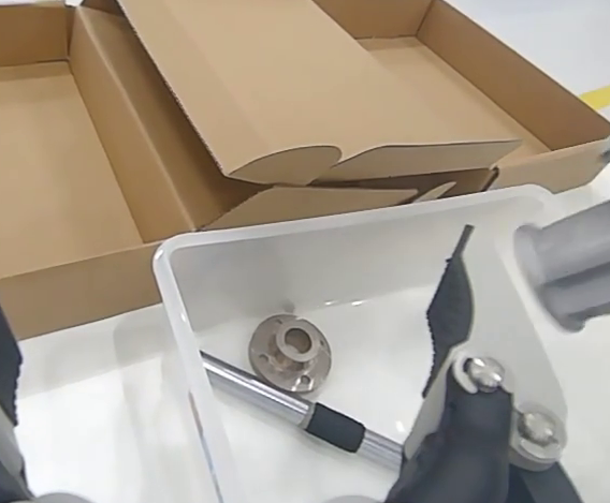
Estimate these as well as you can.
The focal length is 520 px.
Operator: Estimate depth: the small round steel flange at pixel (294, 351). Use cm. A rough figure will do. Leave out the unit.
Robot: 36
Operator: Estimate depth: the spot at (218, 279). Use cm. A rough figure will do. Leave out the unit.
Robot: 32
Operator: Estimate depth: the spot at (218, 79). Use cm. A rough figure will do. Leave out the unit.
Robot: 39
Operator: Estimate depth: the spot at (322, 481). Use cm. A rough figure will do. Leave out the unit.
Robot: 33
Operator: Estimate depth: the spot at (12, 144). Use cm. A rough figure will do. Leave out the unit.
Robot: 41
